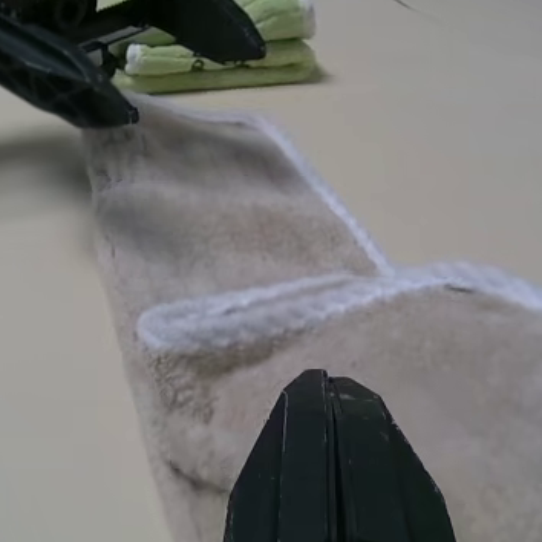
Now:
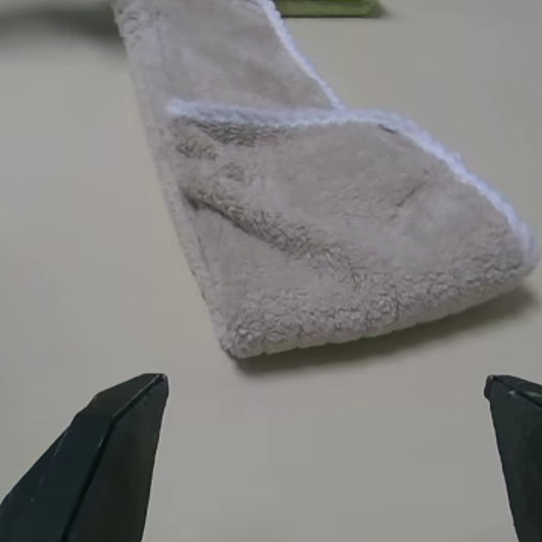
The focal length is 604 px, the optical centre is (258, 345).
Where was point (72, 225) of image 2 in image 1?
[13, 482]
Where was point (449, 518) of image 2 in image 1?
out of view
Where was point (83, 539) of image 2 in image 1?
on the gripper
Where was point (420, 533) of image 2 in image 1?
out of view
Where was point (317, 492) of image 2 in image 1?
out of view
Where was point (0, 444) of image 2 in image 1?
out of view
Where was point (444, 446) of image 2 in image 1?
out of view
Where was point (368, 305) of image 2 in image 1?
out of view
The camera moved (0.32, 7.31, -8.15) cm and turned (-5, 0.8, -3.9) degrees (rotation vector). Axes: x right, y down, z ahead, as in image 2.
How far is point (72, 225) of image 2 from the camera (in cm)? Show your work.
In image 1: (13, 482)
Lens distortion: small
Without the rotation = (13, 482) rotated by (5, -0.8, 3.9) degrees = (0, 411)
Disparity in y = 411 − 225 = 186 px
Pixels from centre = 411 − 345 = 66 px
Depth = (focal length × move down − pixels from centre × move ahead) / disparity = (604 × 7.31 − 66 × (-8.15)) / 186 = (4415.24 − (-537.9)) / 186 = 4953.14 / 186 = 26.6 cm
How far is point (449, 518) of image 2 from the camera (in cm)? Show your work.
In image 1: out of view, so can't triangulate
Estimated depth ≈ 18.3 cm
